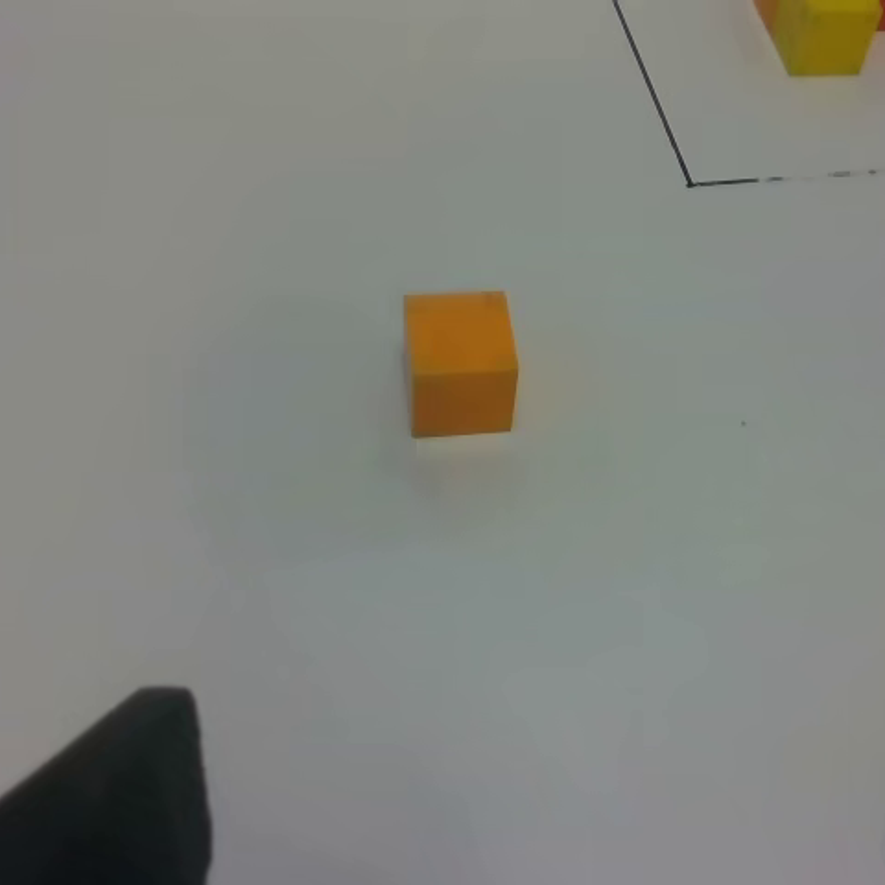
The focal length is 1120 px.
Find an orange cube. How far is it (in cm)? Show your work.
Location: (461, 362)
Edge pixels: (458, 294), (466, 434)
Size in pixels = √((466 − 458)² + (434 − 294)²) = 140 px
Actual size ≈ 5.4 cm
Distance from the camera = focal length × actual size / size in pixels = 1120 × 5.4 / 140 = 43.2 cm
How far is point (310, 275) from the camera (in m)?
0.488
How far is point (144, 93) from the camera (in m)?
0.554
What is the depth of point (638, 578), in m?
0.409
